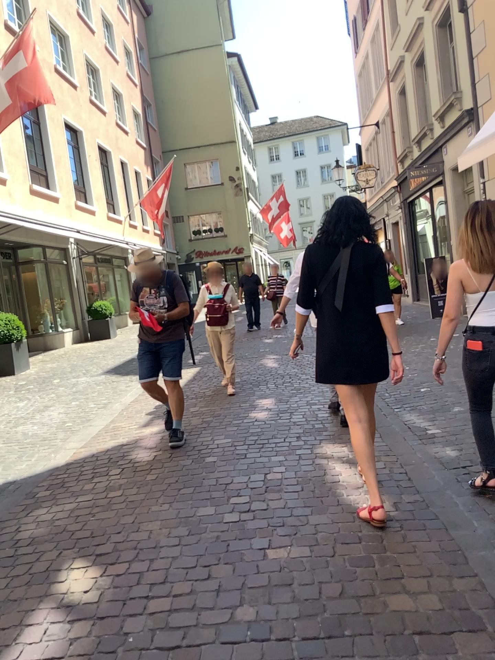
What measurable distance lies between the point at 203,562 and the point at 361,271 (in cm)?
162

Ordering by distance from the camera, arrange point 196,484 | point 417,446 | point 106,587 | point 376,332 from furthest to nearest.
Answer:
point 417,446
point 196,484
point 376,332
point 106,587

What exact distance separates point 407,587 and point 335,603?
31 cm

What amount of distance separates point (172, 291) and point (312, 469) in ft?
5.96

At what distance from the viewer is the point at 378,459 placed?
367 cm

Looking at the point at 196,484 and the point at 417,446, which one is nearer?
the point at 196,484

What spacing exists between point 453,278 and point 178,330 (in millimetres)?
2425

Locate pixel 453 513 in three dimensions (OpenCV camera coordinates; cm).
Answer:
(106, 96, 284)

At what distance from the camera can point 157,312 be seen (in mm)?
4332

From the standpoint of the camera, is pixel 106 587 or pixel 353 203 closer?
pixel 106 587

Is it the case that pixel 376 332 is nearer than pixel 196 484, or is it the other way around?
pixel 376 332

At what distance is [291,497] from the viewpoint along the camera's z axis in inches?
125

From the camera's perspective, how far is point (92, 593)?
2396 millimetres

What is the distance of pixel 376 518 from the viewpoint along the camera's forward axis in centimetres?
272

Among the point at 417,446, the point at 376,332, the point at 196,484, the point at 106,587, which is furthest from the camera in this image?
the point at 417,446

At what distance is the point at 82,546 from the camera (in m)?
2.86

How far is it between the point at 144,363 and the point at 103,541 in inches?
70.2

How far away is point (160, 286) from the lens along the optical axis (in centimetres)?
442

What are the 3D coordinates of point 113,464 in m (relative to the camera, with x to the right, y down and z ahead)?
(-1.02, 1.03, 4.17)

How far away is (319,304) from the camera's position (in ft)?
9.61

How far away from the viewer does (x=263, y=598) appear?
7.25 feet

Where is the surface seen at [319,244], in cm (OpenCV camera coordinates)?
(39, -45, 301)

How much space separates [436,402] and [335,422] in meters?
1.03
